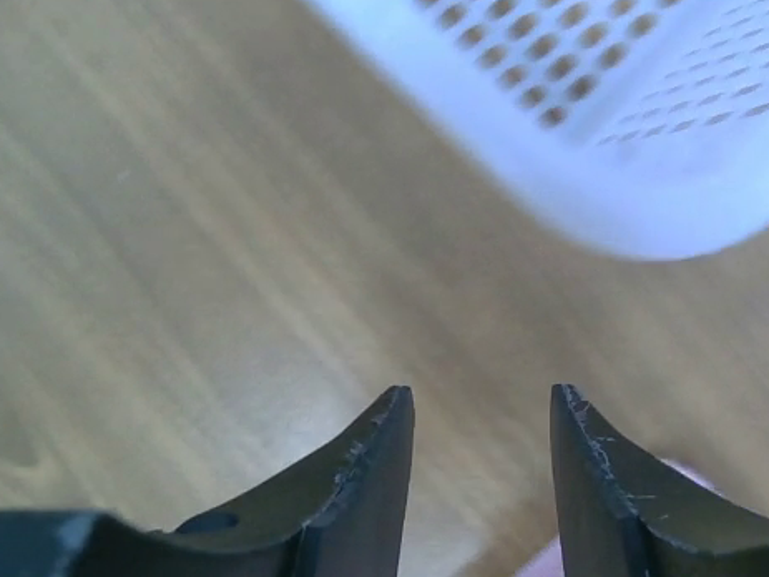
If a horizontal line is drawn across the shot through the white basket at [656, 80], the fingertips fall below it.
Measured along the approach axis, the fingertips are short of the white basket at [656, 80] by 116 mm.
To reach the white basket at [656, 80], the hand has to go right.
